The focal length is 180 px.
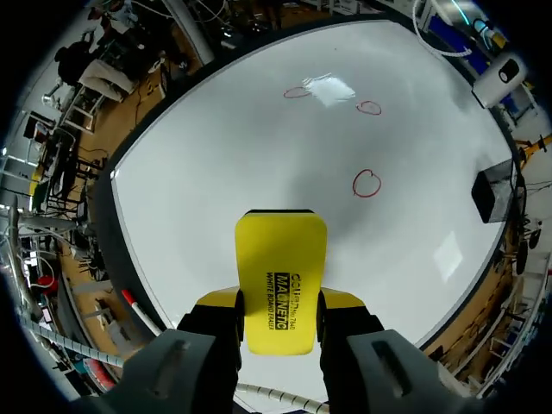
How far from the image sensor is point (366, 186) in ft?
0.656

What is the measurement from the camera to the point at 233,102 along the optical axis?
23.7 cm

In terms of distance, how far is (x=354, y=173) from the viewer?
8.00 inches

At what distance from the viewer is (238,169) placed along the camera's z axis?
0.222m

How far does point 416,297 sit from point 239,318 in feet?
0.764

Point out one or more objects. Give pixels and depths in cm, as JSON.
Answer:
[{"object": "eraser", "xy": [278, 285], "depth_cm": 9.3}]

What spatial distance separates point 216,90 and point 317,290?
0.320 m

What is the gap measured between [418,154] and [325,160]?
0.143 m

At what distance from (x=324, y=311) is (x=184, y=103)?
35.7cm

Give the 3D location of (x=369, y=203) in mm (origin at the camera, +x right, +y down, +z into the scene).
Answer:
(105, -9, 197)

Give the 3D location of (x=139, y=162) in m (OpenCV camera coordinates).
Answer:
(-0.260, -0.089, 0.252)

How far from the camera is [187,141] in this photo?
0.783 feet

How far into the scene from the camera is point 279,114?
22.4 centimetres

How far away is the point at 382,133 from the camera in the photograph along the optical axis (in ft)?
0.668

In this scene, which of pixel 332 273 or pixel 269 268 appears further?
pixel 332 273

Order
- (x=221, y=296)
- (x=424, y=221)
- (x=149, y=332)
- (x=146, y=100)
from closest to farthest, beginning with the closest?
(x=221, y=296) → (x=424, y=221) → (x=149, y=332) → (x=146, y=100)

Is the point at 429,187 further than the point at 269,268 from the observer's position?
Yes

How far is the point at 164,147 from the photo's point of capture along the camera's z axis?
245 millimetres
